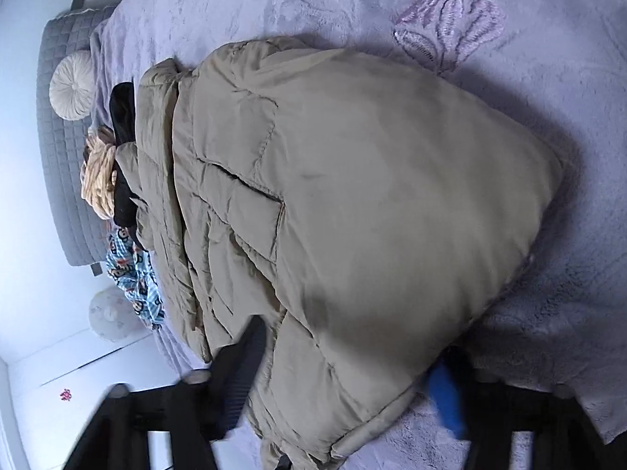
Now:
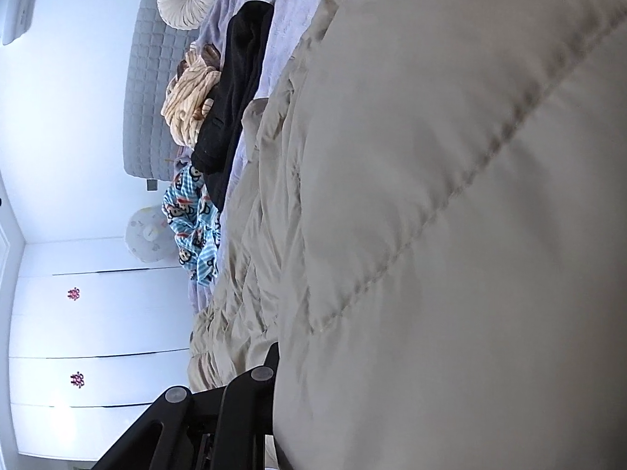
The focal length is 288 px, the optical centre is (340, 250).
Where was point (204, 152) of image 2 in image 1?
[121, 211]
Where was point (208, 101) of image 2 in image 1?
[114, 173]
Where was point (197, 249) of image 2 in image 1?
[145, 297]
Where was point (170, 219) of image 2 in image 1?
[116, 280]
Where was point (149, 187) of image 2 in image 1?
[95, 272]
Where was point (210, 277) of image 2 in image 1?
[161, 314]
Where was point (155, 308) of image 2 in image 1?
[140, 379]
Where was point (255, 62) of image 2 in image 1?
[133, 129]
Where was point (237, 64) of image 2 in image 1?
[122, 136]
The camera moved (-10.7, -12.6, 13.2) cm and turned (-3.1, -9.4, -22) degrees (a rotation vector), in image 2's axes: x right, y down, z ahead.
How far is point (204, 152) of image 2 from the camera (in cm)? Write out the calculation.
In image 1: (121, 211)
Lens distortion: too large to triangulate
Depth by eye ≈ 55.8 cm
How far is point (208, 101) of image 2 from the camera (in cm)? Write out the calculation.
In image 1: (114, 173)
Lens distortion: too large to triangulate
Depth by eye ≈ 72.4 cm
